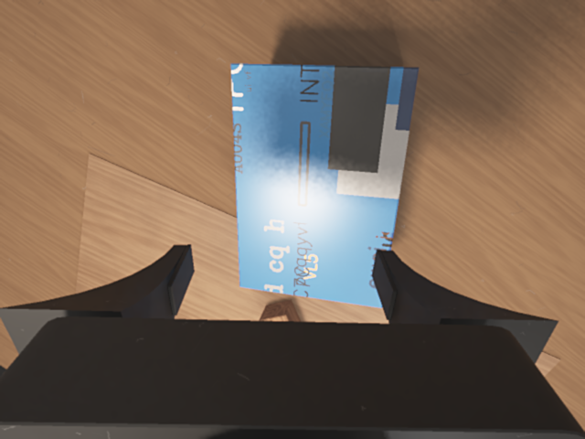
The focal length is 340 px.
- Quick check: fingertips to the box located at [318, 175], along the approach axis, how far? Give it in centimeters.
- 7.4cm
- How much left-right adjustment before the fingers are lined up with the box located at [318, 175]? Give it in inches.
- right 0.8in
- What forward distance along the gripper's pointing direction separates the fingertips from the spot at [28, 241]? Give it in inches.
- 8.3in
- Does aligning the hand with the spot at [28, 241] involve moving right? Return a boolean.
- false
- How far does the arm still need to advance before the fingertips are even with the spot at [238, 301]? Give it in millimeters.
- 152mm
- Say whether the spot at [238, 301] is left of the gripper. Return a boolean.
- true
